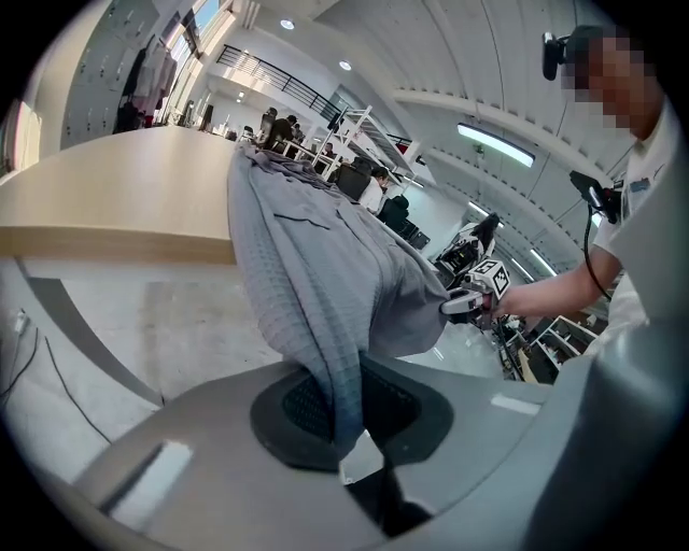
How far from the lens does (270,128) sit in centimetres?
239.6

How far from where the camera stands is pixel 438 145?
298.0cm

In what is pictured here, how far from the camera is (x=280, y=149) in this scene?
9.311 ft

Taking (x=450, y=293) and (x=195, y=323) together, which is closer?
(x=450, y=293)

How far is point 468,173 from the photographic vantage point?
111.38 inches

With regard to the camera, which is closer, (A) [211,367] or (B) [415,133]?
(A) [211,367]

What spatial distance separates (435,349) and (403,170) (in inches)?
152.25

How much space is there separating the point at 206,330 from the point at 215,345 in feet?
0.298

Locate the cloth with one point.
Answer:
(334,354)

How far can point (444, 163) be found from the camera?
329.6 cm

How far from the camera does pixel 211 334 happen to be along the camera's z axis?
634 mm

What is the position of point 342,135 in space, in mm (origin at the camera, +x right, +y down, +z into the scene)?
(13, -2308, 2231)

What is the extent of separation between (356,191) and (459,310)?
195.2 centimetres

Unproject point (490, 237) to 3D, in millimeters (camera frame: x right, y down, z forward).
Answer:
(1475, -359, 1270)

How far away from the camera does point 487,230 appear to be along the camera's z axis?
4.206ft

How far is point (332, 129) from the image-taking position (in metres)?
2.182

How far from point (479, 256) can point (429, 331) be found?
4.957 ft

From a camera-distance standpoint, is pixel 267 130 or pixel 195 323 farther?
pixel 267 130
